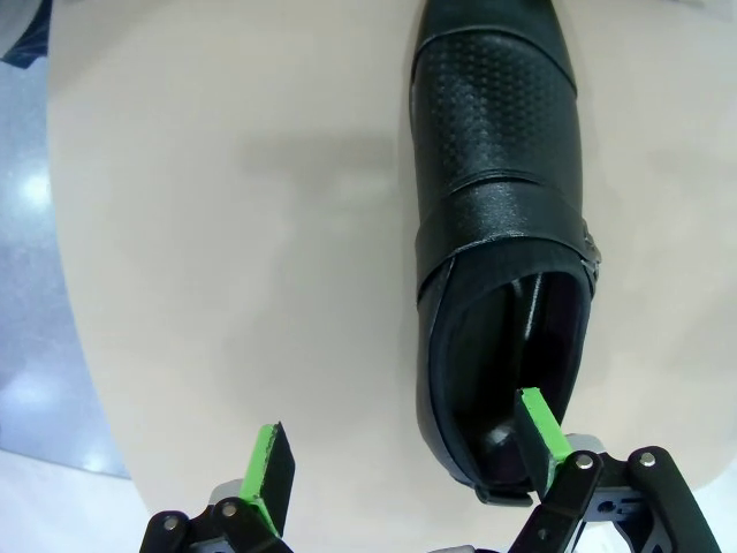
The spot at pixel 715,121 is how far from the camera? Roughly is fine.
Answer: Maybe 8 in.
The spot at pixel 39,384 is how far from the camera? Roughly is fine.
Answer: Maybe 48 in.
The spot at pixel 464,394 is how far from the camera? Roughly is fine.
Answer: Maybe 7 in.
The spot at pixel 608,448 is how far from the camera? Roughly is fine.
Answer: Maybe 11 in.
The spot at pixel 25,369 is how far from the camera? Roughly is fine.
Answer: Maybe 47 in.
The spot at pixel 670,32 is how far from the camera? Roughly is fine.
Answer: Maybe 7 in.
